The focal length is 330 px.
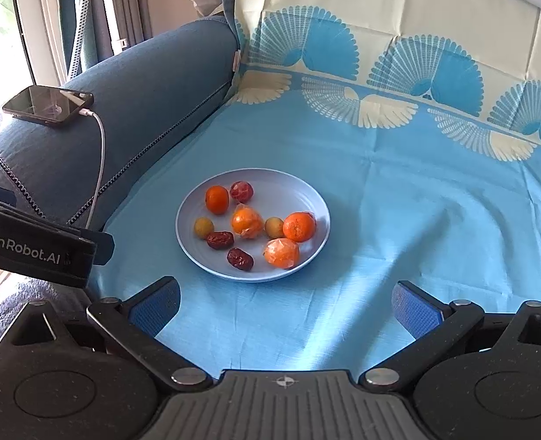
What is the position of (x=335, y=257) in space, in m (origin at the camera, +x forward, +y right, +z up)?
(0.391, 0.078, -0.045)

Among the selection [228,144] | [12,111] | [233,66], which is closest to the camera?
[12,111]

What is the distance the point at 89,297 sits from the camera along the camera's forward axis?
34.1 centimetres

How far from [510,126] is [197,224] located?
69.7 centimetres

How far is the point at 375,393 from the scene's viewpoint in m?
0.055

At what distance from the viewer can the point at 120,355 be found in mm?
70

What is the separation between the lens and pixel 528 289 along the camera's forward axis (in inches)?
12.91

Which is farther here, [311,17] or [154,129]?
[311,17]

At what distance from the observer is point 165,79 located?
0.511 m

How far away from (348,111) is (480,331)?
627 millimetres

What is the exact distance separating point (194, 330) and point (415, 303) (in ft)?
0.896

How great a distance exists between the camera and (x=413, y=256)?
381 mm

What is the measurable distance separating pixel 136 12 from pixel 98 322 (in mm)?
1150

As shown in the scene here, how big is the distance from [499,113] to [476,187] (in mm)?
272

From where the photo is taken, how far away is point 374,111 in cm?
63.6

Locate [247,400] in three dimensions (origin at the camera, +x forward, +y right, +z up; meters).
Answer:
(0.053, -0.004, -0.033)

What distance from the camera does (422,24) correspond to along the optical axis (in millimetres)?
545

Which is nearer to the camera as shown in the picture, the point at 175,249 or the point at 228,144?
the point at 175,249

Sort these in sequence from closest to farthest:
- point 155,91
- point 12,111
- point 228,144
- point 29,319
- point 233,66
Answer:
point 29,319 → point 12,111 → point 155,91 → point 228,144 → point 233,66

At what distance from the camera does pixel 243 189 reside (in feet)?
1.454

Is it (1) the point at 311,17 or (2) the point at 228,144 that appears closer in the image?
(2) the point at 228,144

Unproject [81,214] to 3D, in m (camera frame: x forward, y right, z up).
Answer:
(0.377, -0.247, 0.005)

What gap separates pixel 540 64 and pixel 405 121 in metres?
0.369
